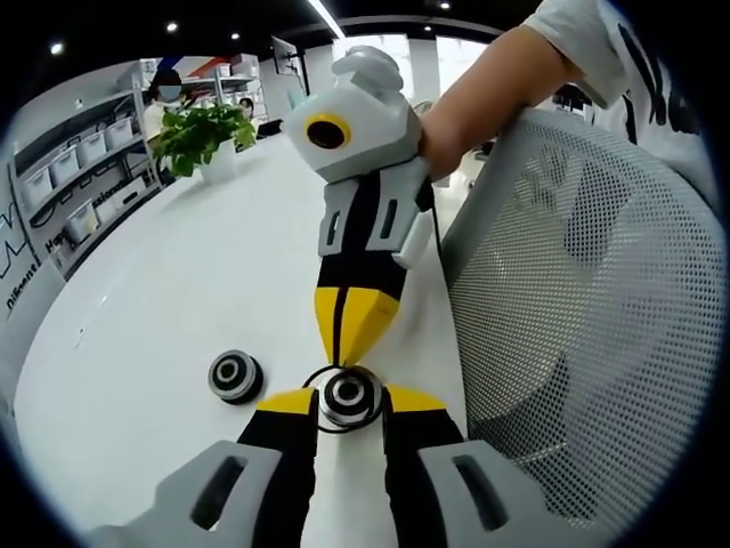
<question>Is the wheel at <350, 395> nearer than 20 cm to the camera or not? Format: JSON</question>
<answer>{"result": true}</answer>
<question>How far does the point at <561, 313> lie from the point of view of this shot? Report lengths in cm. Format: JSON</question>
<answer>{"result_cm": 11.7}</answer>
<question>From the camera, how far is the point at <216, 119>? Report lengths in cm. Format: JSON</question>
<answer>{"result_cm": 51.3}</answer>
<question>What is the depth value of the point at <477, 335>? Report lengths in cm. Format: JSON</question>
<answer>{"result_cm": 18.6}</answer>
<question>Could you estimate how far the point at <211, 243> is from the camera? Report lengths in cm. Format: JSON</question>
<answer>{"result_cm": 34.0}</answer>
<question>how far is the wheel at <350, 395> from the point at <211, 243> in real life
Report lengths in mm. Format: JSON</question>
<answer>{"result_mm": 339}</answer>
